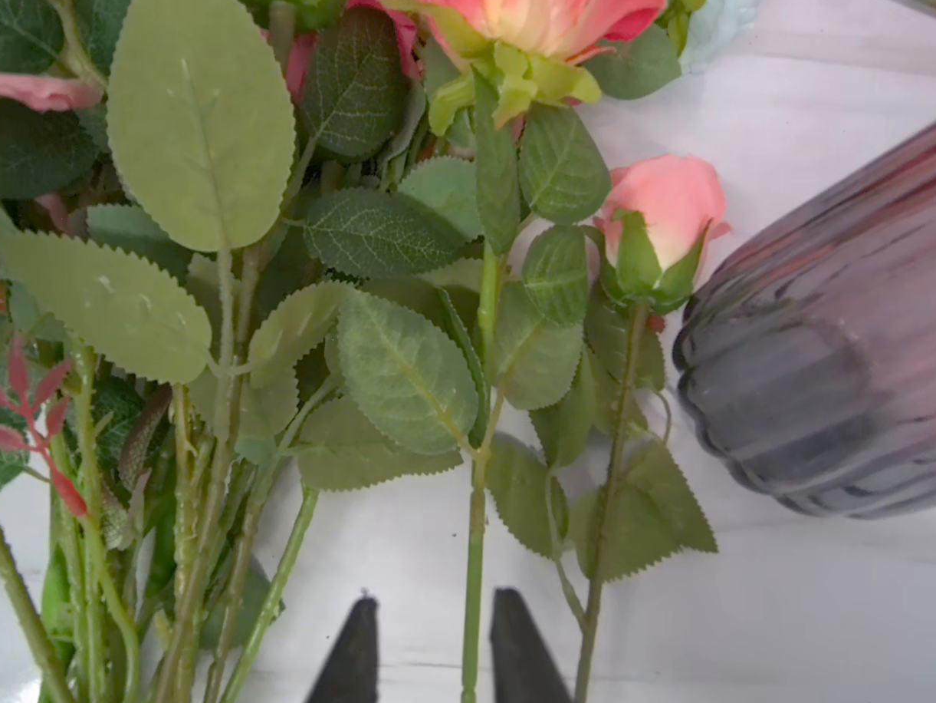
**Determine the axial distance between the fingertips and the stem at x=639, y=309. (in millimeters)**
Approx. 129 mm.

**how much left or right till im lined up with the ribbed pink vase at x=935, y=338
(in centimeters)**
Roughly 11.8 cm right for the ribbed pink vase at x=935, y=338.

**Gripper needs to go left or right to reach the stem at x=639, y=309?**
Should be right.

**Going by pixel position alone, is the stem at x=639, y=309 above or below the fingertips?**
In the photo, the stem at x=639, y=309 is above the fingertips.

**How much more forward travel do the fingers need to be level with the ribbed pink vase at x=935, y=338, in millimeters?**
I'd say 47 mm.

